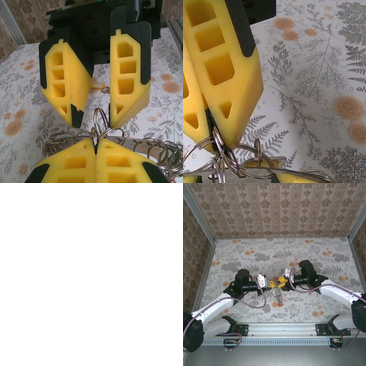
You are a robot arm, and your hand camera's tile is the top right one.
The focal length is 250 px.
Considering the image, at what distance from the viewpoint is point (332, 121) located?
341mm

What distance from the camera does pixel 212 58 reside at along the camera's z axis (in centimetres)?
9.5

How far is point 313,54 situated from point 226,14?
1.132 feet

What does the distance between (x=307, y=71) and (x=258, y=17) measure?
9.87 inches

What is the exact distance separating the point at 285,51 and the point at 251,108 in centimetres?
33.5

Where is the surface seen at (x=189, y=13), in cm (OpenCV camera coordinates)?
(-3.4, -3.1, 9.6)

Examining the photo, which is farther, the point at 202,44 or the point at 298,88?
the point at 298,88

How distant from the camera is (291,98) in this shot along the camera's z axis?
0.363 m

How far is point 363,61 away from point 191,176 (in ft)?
1.267

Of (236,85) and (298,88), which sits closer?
(236,85)

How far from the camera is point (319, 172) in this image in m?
0.291

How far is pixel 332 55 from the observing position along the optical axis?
1.412 ft

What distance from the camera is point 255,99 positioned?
110 millimetres

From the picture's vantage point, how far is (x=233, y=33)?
96mm

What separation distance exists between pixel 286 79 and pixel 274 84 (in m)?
0.020

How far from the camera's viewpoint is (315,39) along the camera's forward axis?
1.502ft

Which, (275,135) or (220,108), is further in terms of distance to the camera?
(275,135)

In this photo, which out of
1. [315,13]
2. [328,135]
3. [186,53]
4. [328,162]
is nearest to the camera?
[186,53]

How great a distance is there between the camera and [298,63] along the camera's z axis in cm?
41.4

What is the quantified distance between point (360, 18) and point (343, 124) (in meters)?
0.259

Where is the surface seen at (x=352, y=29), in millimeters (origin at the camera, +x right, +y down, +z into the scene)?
(141, -114, 484)

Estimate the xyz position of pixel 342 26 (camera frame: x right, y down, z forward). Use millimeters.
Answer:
(123, -120, 488)

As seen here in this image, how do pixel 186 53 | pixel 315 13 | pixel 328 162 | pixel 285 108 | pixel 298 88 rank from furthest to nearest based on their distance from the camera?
pixel 315 13, pixel 298 88, pixel 285 108, pixel 328 162, pixel 186 53
